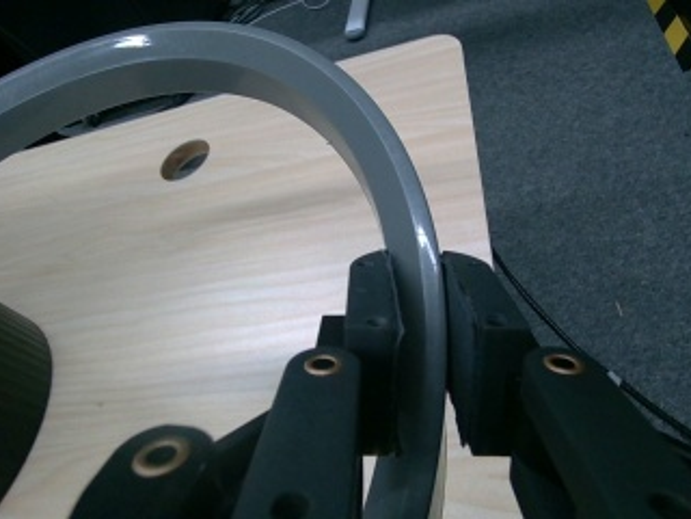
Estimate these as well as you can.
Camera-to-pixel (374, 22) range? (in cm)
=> 164.7 centimeters
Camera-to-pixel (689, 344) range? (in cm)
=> 76.3 centimeters
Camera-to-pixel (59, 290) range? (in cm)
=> 38.3 centimeters
